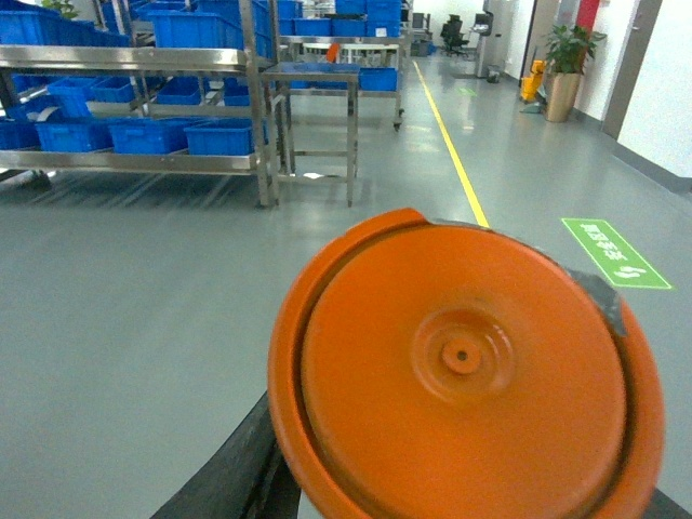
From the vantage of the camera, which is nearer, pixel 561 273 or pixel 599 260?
pixel 561 273

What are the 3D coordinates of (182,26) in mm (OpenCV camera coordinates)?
(-836, -1191, 2106)

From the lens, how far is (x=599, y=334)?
0.069 meters

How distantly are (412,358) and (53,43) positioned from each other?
2.902 metres

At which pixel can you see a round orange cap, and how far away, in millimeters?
[465,369], 73 millimeters

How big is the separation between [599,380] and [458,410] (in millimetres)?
23

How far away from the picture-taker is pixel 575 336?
70 millimetres

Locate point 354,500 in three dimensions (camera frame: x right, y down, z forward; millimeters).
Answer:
(0, 36, 67)

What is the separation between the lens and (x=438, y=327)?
0.241ft

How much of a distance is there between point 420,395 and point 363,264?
24mm

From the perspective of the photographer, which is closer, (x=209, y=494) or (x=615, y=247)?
(x=209, y=494)

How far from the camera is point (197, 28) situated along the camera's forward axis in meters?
2.104

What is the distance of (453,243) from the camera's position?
0.235 feet

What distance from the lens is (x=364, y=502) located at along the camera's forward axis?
67 millimetres

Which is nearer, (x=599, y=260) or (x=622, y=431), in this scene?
(x=622, y=431)

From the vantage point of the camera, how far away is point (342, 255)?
0.072 m

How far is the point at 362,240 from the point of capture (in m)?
0.072

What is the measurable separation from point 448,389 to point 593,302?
0.028m
